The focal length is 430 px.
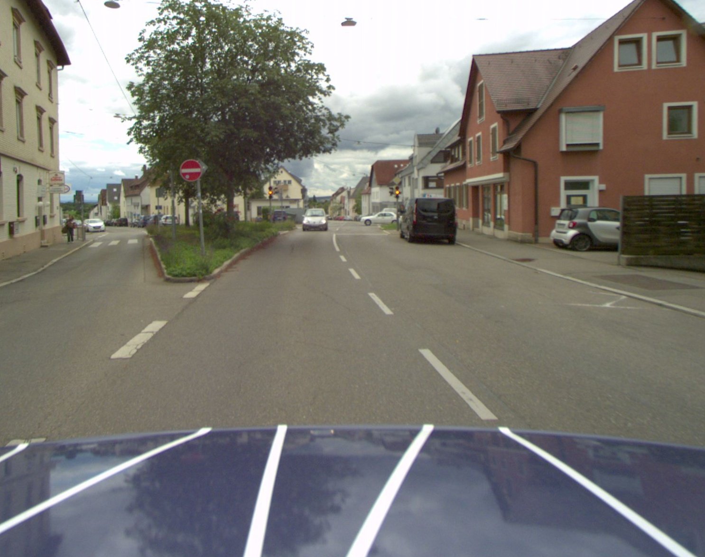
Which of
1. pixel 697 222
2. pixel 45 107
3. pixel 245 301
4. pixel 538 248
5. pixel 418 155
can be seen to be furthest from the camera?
pixel 418 155

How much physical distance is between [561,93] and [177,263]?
1658cm

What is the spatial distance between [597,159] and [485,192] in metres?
6.83

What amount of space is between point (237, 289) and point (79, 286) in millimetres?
4149

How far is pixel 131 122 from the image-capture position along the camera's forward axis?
1747cm

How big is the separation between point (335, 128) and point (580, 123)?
951cm

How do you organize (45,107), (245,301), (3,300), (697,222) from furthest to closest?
(45,107) > (697,222) > (3,300) > (245,301)

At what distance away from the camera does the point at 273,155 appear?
17.2 m

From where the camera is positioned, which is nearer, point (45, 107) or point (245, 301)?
point (245, 301)

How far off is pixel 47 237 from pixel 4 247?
5.48 meters

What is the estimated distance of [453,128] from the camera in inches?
1838

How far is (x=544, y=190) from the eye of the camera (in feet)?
61.1

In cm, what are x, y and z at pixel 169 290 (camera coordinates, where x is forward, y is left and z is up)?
(861, 384, -27)

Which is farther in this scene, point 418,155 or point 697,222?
point 418,155

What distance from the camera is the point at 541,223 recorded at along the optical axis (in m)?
18.9

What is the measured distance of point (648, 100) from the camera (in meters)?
17.8

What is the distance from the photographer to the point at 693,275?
12.0 metres

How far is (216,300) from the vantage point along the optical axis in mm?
7674

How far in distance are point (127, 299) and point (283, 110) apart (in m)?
9.70

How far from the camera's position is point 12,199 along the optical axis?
50.0ft

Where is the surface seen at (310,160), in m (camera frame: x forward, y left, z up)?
(21.01, 2.23, 5.92)

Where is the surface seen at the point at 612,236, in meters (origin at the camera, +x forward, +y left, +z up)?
(15.96, -8.41, 1.52)

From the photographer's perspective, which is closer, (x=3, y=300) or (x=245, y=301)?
(x=245, y=301)
